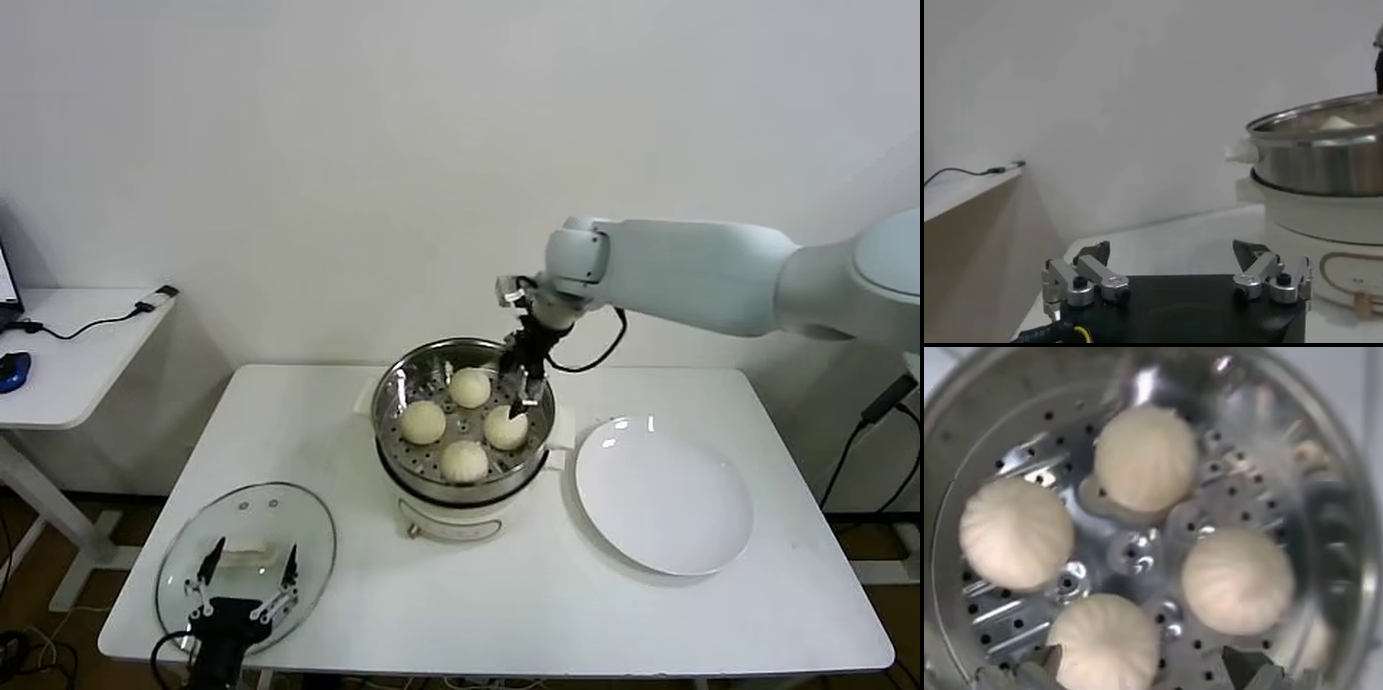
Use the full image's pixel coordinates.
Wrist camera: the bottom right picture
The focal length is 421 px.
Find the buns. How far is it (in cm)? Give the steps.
Position in the image: (1144, 457)
Opposite edges: (1141, 406), (1150, 511)
Size in the image = √((1150 − 1141)² + (511 − 406)²) = 105 px
Actual size ≈ 7.3 cm
Distance = focal length × actual size ÷ size in the image = 421 × 7.3 ÷ 105 = 29.3 cm
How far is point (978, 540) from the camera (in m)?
0.261
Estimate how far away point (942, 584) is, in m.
0.290
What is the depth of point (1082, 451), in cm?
32.2
